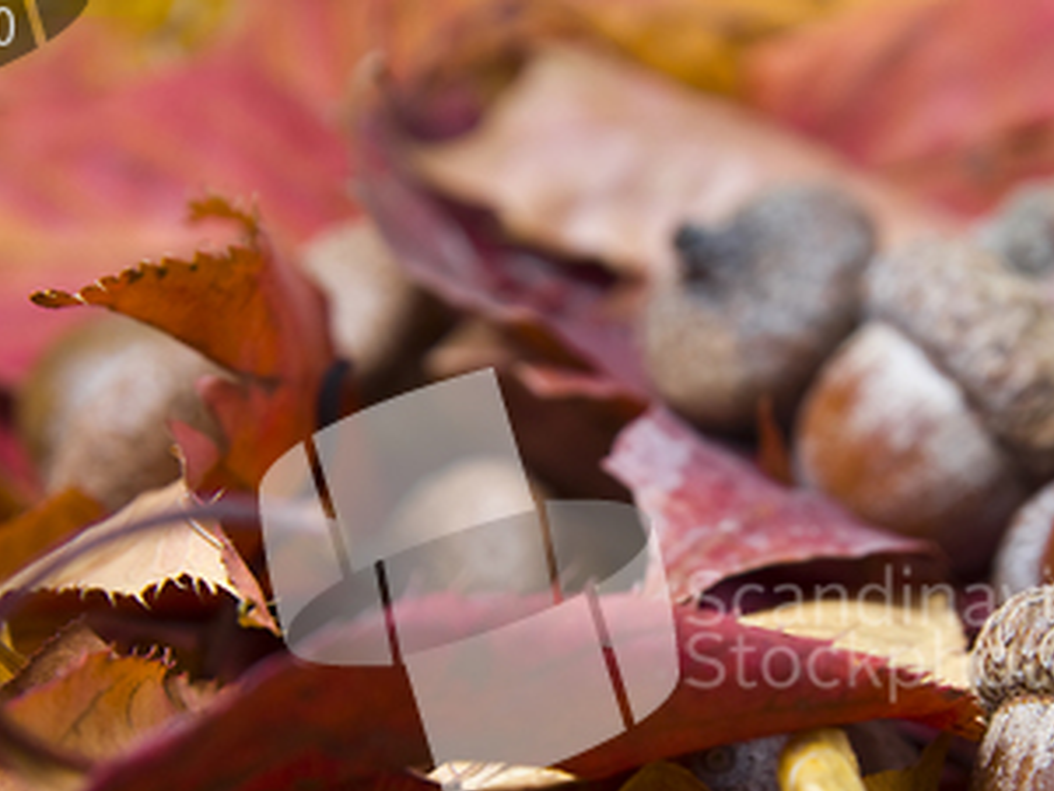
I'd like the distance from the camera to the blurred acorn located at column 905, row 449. Roughly 9.6 cm.
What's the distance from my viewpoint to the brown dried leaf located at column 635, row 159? Roughly 12.9 cm.
